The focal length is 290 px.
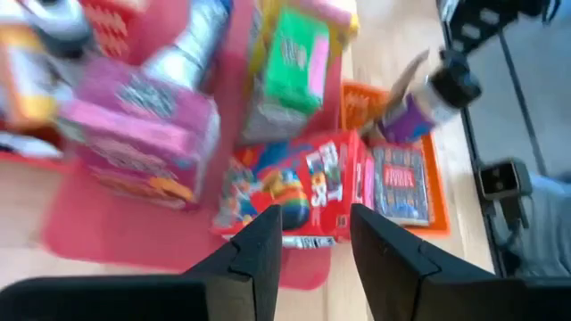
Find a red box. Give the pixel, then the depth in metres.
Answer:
(294,188), 0.206 metres

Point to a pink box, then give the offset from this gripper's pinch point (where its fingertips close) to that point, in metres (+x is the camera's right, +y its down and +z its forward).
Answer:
(144, 134), offset (-0.080, -0.033, 0.031)

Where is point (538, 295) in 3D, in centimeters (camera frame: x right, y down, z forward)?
(3.1, 1.6, 3.5)

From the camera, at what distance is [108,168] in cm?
17.8

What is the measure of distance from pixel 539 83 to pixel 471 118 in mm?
2405

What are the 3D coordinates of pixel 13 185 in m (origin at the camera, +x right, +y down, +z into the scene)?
(-0.210, 0.017, 0.219)

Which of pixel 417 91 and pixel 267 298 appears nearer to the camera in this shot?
pixel 267 298

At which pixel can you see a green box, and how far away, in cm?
[290, 62], 19.2 cm

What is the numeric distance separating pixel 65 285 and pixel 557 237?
1.004 metres

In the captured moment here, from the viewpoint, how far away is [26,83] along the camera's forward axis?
0.209 metres

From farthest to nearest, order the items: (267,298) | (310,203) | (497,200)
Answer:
(497,200)
(310,203)
(267,298)

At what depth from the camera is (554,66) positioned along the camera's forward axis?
2307mm

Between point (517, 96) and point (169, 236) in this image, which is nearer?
point (169, 236)

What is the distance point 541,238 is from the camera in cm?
72.1

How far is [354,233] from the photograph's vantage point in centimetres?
9.9

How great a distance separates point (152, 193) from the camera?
217mm

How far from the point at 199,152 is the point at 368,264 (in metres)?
0.101

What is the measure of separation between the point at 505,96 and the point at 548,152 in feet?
1.495

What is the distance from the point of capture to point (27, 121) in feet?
0.678

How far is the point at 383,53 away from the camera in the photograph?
416 millimetres
